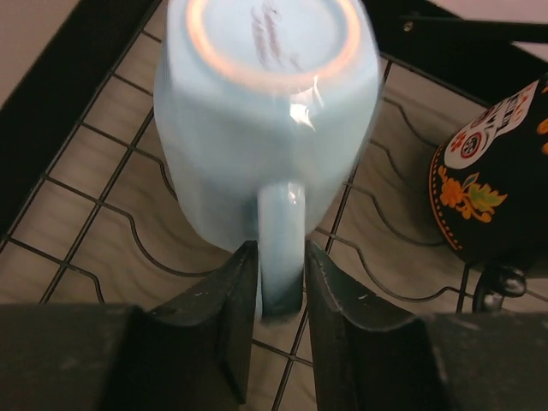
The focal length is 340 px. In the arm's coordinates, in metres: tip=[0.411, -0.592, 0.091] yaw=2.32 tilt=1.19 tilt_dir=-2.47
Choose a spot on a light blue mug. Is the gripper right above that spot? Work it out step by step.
Light blue mug: at (267, 85)
Spot straight below the gripper: (280, 249)
Offset right in the picture ≈ -0.015 m
Offset up in the picture ≈ 0.041 m
Picture right, in the arm's axes = (cos(yaw), sin(yaw)) = (cos(2.32), sin(2.32)) = (-0.681, 0.732)
Picture up, in the arm's axes = (-sin(yaw), cos(yaw)) = (-0.732, -0.681)
Move = offset right · picture right + offset up · picture up = -0.015 · (-0.681, 0.732) + 0.041 · (-0.732, -0.681) = (-0.020, -0.039) m
Goal = tip + move = (0.411, -0.592) + (-0.020, -0.039) = (0.391, -0.631) m
Length of the move = √((-0.020)² + (-0.039)²) = 0.044 m
Lined up (within 0.02 m)? 0.044 ≥ 0.02, so no
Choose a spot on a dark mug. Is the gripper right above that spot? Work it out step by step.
Dark mug: at (488, 177)
Spot straight below the gripper: (280, 249)
Offset right in the picture ≈ 0.105 m
Offset up in the picture ≈ 0.038 m
Picture right, in the arm's axes = (cos(yaw), sin(yaw)) = (cos(2.32), sin(2.32)) = (-0.681, 0.732)
Picture up, in the arm's axes = (-sin(yaw), cos(yaw)) = (-0.732, -0.681)
Move = offset right · picture right + offset up · picture up = 0.105 · (-0.681, 0.732) + 0.038 · (-0.732, -0.681) = (-0.099, 0.051) m
Goal = tip + move = (0.411, -0.592) + (-0.099, 0.051) = (0.312, -0.541) m
Length of the move = √((-0.099)² + 0.051²) = 0.111 m
Lined up (within 0.02 m)? 0.111 ≥ 0.02, so no
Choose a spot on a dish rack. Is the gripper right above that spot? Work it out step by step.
Dish rack: at (104, 231)
Spot straight below the gripper: (280, 249)
Offset right in the picture ≈ -0.090 m
Offset up in the picture ≈ 0.014 m
Picture right, in the arm's axes = (cos(yaw), sin(yaw)) = (cos(2.32), sin(2.32)) = (-0.681, 0.732)
Picture up, in the arm's axes = (-sin(yaw), cos(yaw)) = (-0.732, -0.681)
Move = offset right · picture right + offset up · picture up = -0.090 · (-0.681, 0.732) + 0.014 · (-0.732, -0.681) = (0.051, -0.075) m
Goal = tip + move = (0.411, -0.592) + (0.051, -0.075) = (0.462, -0.667) m
Length of the move = √(0.051² + (-0.075)²) = 0.091 m
Lined up (within 0.02 m)? 0.091 ≥ 0.02, so no
